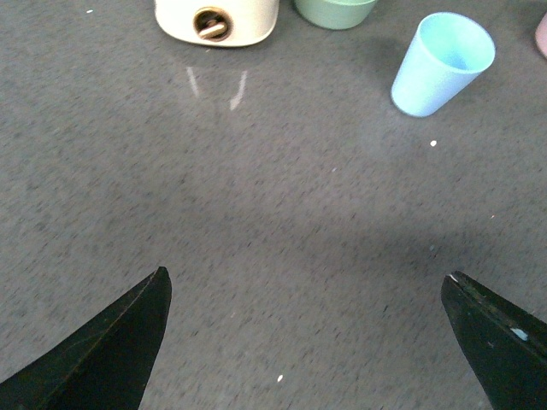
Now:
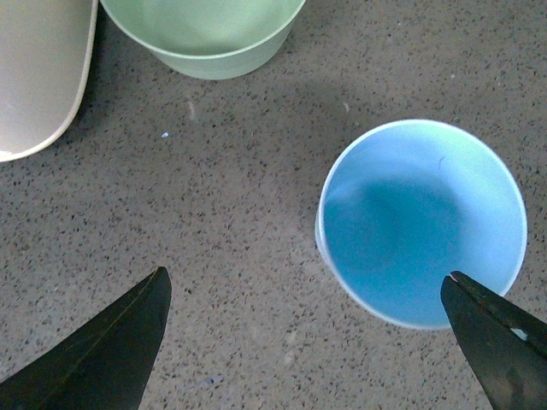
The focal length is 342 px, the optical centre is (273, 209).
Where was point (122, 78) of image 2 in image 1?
[285, 25]
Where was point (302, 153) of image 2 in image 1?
[379, 65]
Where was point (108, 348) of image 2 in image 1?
on the gripper
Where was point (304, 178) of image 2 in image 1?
[382, 75]
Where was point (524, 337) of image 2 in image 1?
on the gripper
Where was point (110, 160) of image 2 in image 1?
[282, 58]
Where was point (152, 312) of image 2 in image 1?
on the gripper
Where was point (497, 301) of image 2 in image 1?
on the gripper
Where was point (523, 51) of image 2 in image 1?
hidden
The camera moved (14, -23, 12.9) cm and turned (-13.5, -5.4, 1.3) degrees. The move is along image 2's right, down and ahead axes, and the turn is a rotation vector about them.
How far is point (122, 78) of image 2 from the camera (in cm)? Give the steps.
Match in image 1: (285, 25)
Lens distortion: small
With the camera's turn undone = (285, 25) rotated by (13.5, 5.4, -1.3) degrees = (317, -100)
Shift in x = 317 − 122 = 195 px
Pixels from centre = 317 − 273 = 44 px
Depth = (focal length × move right − pixels from centre × move ahead) / shift = (342 × 14 − 44 × 12.9) / 195 = (4788 − 567.6) / 195 = 4220.4 / 195 = 21.6 cm
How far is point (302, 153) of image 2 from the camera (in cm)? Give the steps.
Match in image 1: (379, 65)
Lens distortion: small
With the camera's turn undone = (379, 65) rotated by (13.5, 5.4, -1.3) degrees = (430, -54)
Shift in y = -54 − 153 = -207 px
Pixels from centre = -54 − 209 = -263 px
Depth = (focal length × move down − pixels from centre × move ahead) / shift = (342 × (-23) − (-263) × 12.9) / (-207) = (-7866 − (-3392.7)) / (-207) = -4473.3 / (-207) = 21.6 cm
